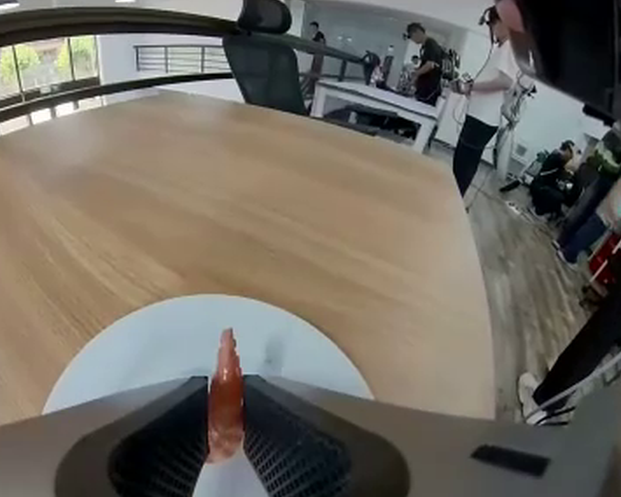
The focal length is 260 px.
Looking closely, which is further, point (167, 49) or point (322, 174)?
point (167, 49)

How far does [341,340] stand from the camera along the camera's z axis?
15.8cm

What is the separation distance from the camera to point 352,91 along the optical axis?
1.61 meters

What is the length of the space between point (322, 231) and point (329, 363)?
130 millimetres

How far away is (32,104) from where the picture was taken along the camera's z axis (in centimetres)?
36.2

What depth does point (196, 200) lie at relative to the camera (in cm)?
23.1

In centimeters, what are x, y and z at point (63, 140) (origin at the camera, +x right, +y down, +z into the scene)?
(-37.6, -18.2, 27.9)

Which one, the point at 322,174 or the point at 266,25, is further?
the point at 266,25

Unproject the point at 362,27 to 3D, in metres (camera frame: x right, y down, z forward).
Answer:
(1.369, -4.435, 4.684)

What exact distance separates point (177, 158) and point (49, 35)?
58.6cm

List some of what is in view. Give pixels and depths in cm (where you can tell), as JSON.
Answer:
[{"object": "white round plate", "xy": [139, 342], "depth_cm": 10.9}, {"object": "small orange-red shrimp", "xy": [224, 403]}]

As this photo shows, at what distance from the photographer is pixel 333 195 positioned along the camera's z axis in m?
0.31

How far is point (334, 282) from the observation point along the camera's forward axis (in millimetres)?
196

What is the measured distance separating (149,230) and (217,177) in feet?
0.39

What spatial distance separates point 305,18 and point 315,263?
6.79m

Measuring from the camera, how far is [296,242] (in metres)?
0.22

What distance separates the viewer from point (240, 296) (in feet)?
0.53

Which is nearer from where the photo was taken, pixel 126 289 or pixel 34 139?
pixel 126 289
